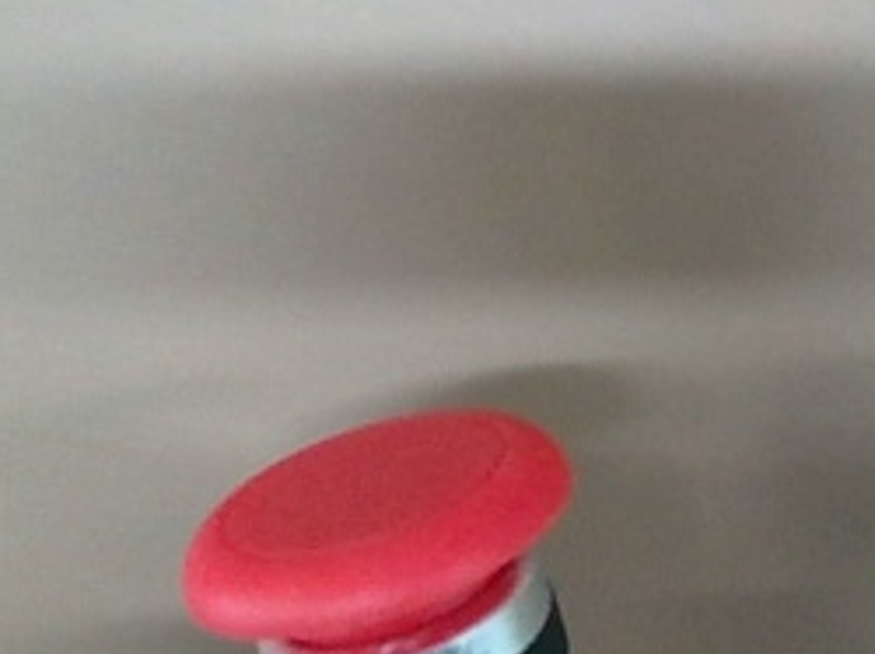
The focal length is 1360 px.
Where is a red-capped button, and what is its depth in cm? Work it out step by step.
Position in the image: (365, 540)
Endpoints: (184, 582), (568, 486)
Apparent size = √((568 − 184)² + (582 − 486)²) = 396 px
Actual size ≈ 3.8 cm
Depth = focal length × actual size / apparent size = 1360 × 3.8 / 396 = 13.1 cm
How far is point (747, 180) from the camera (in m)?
0.180
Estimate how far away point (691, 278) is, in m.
0.183
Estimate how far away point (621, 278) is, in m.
0.182
